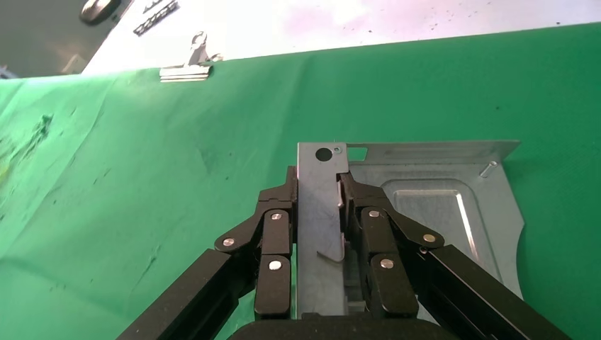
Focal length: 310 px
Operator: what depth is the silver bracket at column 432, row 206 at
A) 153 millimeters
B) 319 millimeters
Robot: A
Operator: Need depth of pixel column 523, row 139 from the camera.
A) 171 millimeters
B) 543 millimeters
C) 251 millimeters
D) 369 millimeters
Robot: A
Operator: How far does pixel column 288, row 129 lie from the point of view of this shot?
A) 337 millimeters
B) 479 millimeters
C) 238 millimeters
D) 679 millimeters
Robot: C
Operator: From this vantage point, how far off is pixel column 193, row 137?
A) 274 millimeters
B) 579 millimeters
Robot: A
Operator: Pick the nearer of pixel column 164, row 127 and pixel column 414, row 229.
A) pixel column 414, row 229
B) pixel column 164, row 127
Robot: A
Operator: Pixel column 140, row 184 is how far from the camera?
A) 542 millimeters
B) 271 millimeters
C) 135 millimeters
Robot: B
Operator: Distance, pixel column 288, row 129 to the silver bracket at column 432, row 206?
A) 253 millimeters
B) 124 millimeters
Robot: B
